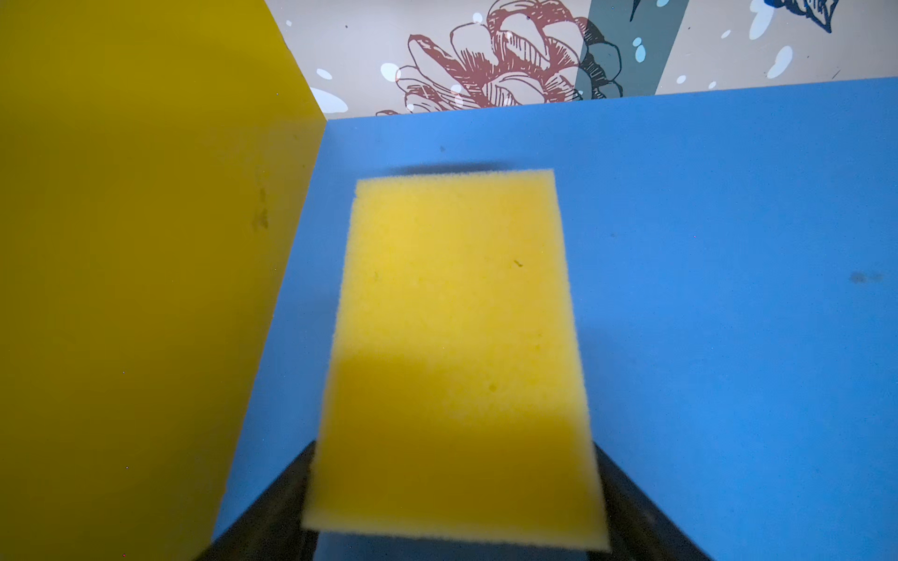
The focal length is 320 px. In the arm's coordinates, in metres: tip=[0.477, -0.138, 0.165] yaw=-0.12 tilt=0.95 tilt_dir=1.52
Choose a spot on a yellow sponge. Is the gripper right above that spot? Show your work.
Yellow sponge: at (453, 452)
Going straight down, the gripper lands at: (447, 452)
Offset right in the image ≈ 0.004 m
Offset up in the image ≈ 0.000 m
Image right, in the arm's axes = (cos(yaw), sin(yaw)) = (cos(-0.12), sin(-0.12)) = (0.993, -0.120)
Image up, in the arm's axes = (-sin(yaw), cos(yaw)) = (0.120, 0.993)
Move = offset right × image right + offset up × image up = 0.004 × (0.993, -0.120) + 0.000 × (0.120, 0.993) = (0.004, 0.000) m
New position = tip + move = (0.477, -0.138) + (0.004, 0.000) = (0.481, -0.138) m
Length of the move = √(0.004² + 0.000²) = 0.004 m
Lined up (within 0.02 m)? 0.004 < 0.02, so yes
